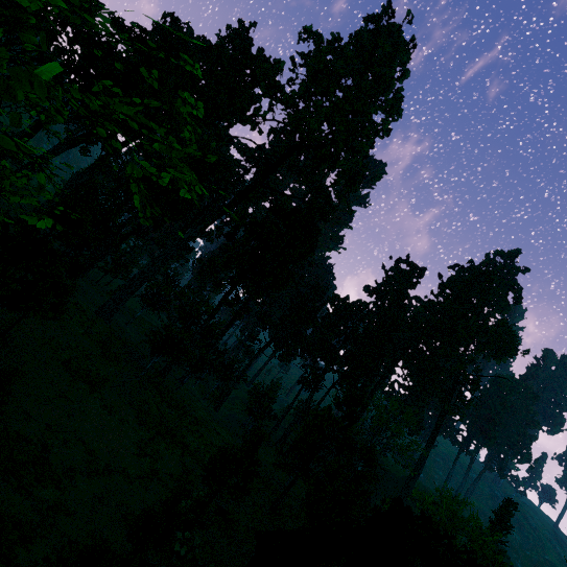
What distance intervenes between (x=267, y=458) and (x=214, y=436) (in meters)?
11.7

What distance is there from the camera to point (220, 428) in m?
38.8

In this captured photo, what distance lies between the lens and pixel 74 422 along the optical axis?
1926cm

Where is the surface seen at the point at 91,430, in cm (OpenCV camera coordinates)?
(-1062, 816, 1974)

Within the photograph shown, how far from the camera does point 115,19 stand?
2955 cm

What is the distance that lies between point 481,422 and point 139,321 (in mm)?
78139

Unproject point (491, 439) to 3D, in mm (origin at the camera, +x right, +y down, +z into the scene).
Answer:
(45664, 33896, 71717)

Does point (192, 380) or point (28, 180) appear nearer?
point (192, 380)

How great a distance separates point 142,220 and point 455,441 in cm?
8897

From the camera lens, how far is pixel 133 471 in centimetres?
1938

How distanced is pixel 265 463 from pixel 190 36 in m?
62.4

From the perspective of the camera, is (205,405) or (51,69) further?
(205,405)

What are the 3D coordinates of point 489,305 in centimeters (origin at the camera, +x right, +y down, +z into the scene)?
(4173, 434, 6517)

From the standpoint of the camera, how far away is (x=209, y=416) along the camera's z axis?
39844 millimetres

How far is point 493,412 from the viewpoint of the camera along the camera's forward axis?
74.6 meters

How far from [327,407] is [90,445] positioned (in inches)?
647

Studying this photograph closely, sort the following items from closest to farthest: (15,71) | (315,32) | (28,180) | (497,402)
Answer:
(15,71) → (315,32) → (28,180) → (497,402)

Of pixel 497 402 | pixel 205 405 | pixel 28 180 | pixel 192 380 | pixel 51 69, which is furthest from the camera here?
pixel 497 402

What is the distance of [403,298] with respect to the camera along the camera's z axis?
182 feet

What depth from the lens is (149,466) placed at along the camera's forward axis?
2097cm

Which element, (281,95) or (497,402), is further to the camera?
(497,402)

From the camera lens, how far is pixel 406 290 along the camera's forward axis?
58047mm

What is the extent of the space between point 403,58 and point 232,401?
59.9m
